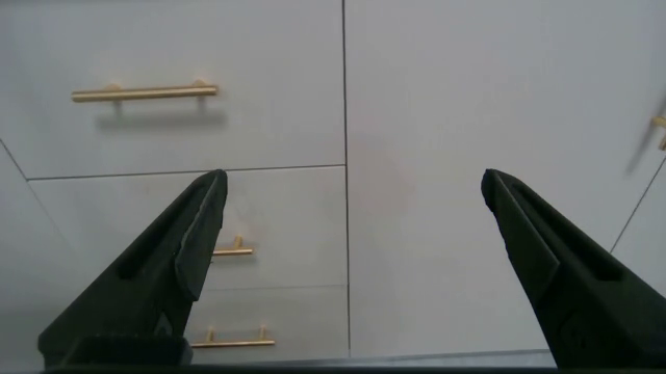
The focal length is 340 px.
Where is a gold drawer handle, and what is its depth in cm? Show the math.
Pixel: (111, 94)
Opposite edges: (71, 94), (217, 87)
Apparent span = √((217 - 71)² + (94 - 87)²) = 146 px
True span ≈ 14.4 cm
Distance = focal length · true span / apparent span = 340 · 14.4 / 146 = 33.5 cm
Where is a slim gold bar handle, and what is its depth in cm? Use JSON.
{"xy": [239, 249], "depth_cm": 46.8}
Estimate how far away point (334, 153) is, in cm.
40.7
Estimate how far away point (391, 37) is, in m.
0.33
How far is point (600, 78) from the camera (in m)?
0.36
